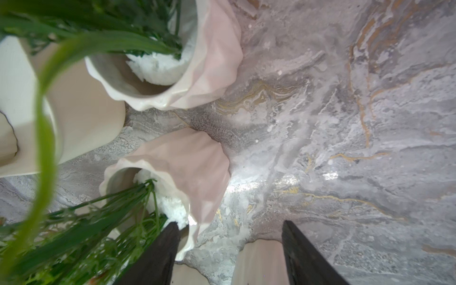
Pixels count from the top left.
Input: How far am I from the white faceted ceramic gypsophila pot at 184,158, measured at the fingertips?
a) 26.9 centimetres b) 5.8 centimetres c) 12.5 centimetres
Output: b
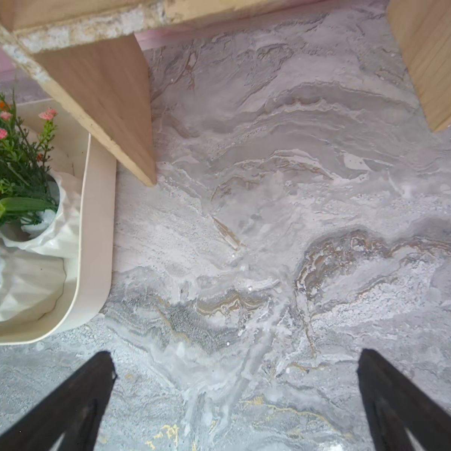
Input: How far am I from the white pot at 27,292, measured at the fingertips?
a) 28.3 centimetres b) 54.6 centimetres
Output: a
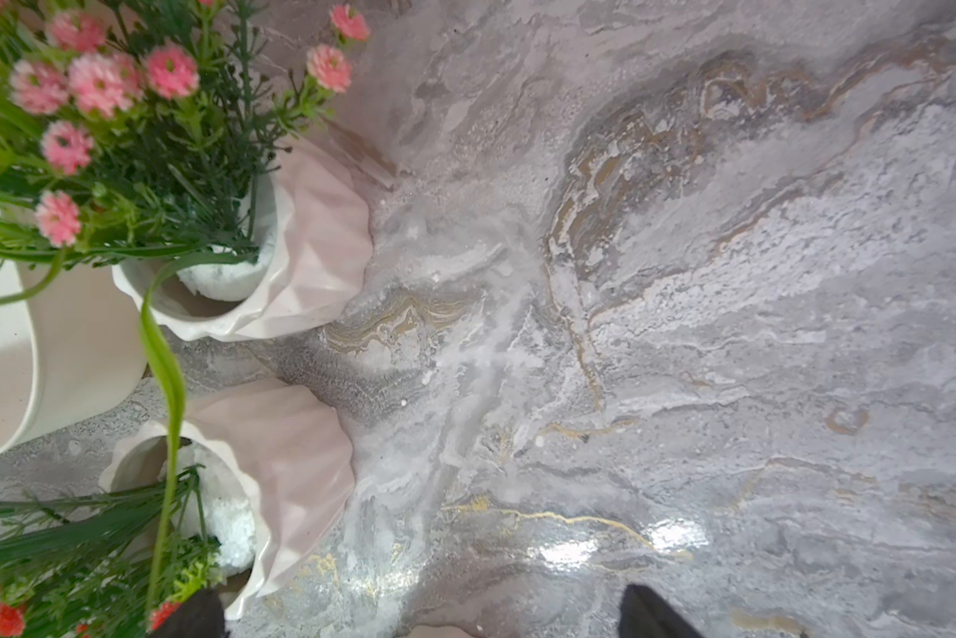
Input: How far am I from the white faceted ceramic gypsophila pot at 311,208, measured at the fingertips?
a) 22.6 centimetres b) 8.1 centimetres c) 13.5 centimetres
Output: c
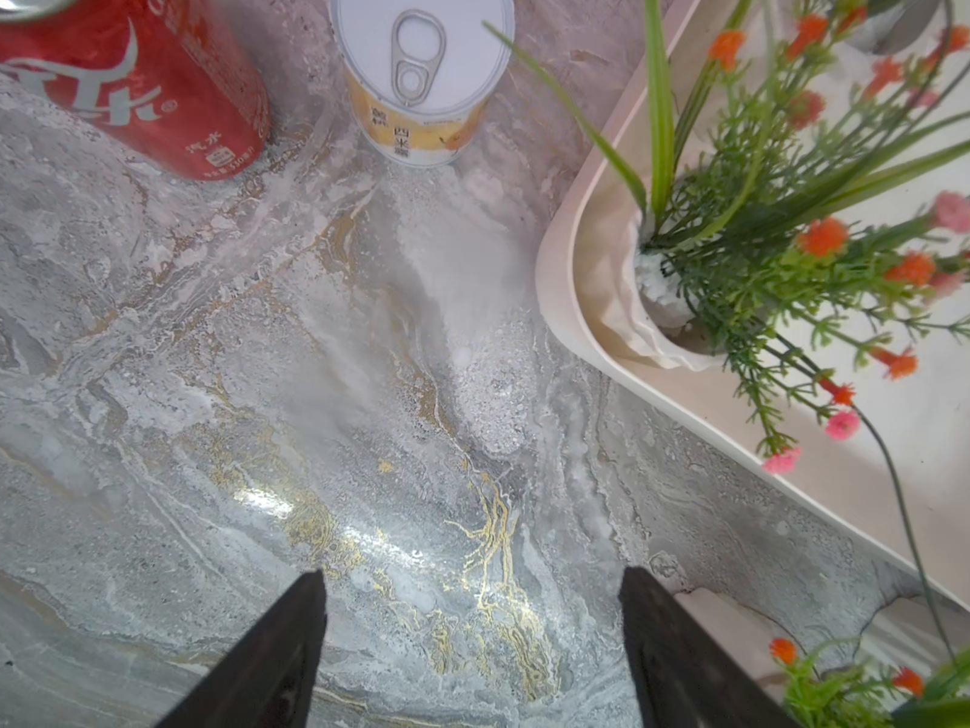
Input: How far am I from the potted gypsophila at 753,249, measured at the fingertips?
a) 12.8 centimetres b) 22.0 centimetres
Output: a
